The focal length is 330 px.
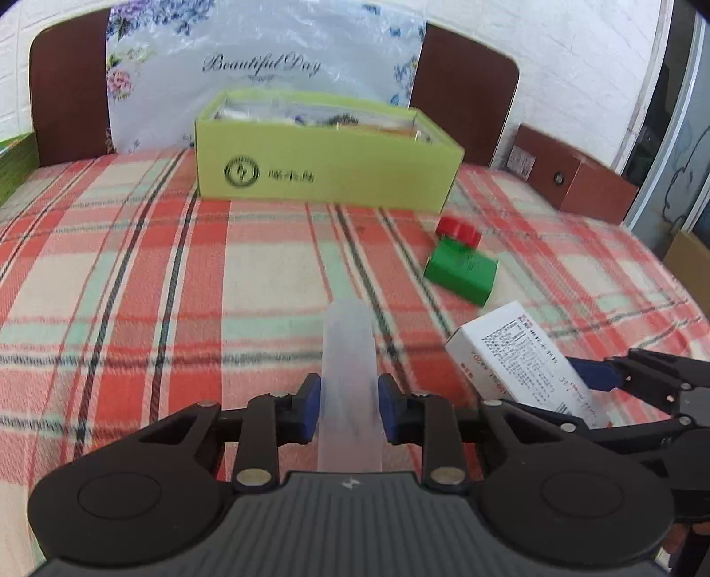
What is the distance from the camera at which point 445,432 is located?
7.8 cm

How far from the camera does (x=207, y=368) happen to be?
0.18m

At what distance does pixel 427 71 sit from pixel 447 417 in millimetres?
539

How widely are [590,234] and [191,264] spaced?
61.7 centimetres

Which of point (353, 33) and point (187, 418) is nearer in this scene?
point (187, 418)

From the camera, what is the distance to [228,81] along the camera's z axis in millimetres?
374

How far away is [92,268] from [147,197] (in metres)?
0.12

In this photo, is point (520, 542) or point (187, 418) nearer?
point (520, 542)

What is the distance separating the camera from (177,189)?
31.8cm

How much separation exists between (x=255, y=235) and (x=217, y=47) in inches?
12.43

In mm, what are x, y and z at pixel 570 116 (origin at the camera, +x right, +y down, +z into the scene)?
(509, -425, 546)

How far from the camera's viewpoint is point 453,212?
0.39m

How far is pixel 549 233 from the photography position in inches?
16.74

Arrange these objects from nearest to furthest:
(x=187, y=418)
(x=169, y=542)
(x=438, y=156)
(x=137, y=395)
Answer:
(x=169, y=542)
(x=187, y=418)
(x=137, y=395)
(x=438, y=156)

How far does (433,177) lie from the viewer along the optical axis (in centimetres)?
33.5

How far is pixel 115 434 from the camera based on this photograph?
0.450 feet

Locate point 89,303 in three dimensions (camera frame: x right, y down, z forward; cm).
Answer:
(-19.9, 0.2, 19.4)

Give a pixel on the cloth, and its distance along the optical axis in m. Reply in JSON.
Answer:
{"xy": [133, 275], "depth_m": 0.223}

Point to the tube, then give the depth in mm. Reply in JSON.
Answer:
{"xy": [349, 377], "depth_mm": 151}
